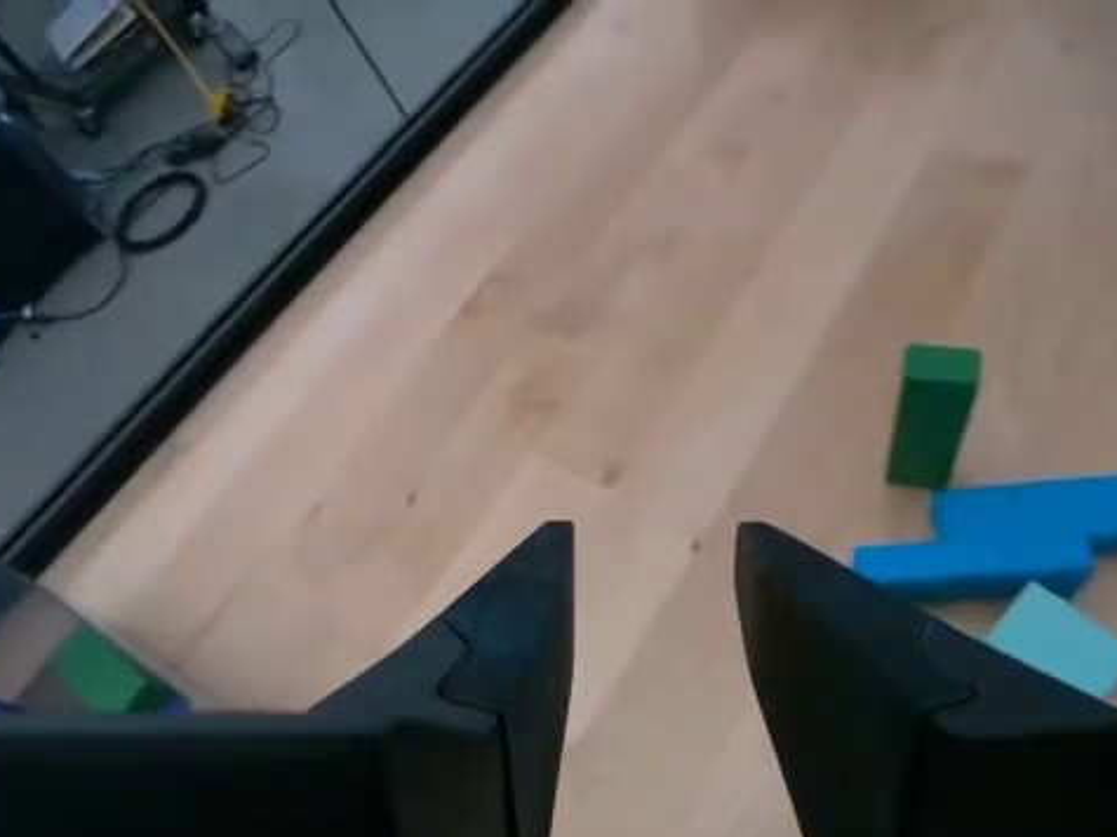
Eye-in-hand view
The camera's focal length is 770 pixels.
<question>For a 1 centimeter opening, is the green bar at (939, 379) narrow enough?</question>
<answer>No</answer>
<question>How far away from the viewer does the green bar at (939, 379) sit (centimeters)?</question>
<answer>24.7 centimeters</answer>
